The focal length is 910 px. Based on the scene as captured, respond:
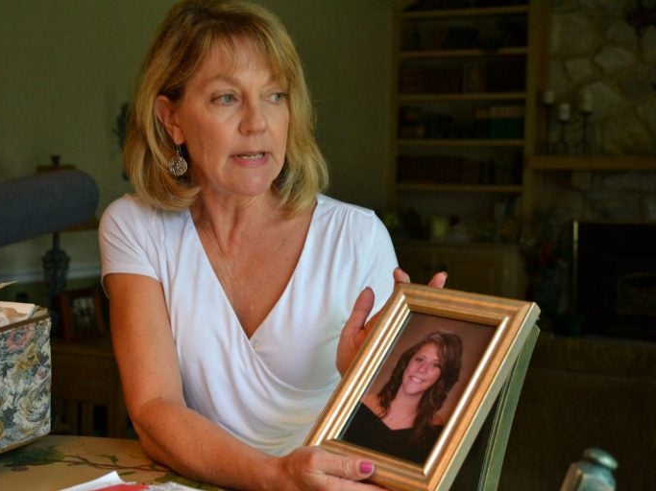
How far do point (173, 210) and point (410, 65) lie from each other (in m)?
6.41

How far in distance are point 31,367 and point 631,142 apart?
6485mm

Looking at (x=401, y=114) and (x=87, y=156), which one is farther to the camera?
(x=401, y=114)

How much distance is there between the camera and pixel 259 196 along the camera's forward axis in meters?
1.52

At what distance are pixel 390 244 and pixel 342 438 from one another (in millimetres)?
662

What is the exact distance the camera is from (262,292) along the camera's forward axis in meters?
1.49

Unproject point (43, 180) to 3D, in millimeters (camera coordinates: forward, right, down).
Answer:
(374, -116, -27)

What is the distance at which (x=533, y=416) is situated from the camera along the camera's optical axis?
2.53 meters

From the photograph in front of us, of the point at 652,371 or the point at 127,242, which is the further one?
the point at 652,371

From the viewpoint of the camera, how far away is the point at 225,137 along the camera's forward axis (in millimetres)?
1388

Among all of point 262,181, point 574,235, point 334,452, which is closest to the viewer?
point 334,452

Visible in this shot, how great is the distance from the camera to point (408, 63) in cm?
767

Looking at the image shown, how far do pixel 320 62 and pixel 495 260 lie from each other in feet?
6.38

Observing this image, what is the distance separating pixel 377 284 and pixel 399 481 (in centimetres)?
63

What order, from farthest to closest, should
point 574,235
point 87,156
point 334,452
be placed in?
1. point 574,235
2. point 87,156
3. point 334,452

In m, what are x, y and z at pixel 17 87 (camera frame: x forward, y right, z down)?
(3.83, -1.30, -0.66)

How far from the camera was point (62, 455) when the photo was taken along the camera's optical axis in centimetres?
120

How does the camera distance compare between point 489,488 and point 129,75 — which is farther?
point 129,75

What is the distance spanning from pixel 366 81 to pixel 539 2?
1451 millimetres

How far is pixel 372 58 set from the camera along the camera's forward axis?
24.0ft

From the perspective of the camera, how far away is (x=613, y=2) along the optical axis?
22.7 feet

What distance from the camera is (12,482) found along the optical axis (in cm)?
109

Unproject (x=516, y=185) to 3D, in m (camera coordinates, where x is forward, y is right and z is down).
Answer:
(7.15, 1.48, -0.47)
